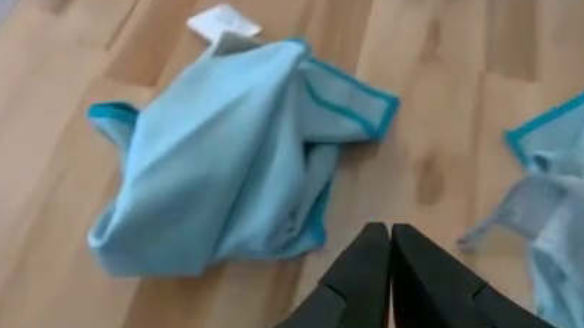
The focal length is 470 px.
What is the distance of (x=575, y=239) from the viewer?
9.46 inches

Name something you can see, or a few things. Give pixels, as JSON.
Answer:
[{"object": "white tag", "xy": [222, 21]}]

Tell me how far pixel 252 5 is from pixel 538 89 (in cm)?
22.5

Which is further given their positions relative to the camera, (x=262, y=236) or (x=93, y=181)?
(x=93, y=181)

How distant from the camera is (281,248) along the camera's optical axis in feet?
0.885

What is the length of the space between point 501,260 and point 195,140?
189 millimetres

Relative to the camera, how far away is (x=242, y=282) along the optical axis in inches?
10.83

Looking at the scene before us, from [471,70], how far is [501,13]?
6.7cm

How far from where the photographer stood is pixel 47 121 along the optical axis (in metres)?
0.332

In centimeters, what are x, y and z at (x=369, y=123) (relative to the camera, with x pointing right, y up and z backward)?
(5.0, 2.6, -30.1)

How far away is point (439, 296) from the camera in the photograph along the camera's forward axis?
0.067 meters

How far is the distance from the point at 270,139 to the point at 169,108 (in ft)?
0.187

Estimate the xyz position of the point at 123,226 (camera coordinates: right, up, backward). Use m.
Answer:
(-0.077, -0.029, -0.227)

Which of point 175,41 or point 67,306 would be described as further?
point 175,41

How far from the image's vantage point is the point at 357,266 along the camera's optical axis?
7.9cm

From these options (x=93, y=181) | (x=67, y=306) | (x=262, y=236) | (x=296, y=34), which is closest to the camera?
(x=262, y=236)

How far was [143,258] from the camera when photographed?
0.785 feet

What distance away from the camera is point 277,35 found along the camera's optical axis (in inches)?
14.10
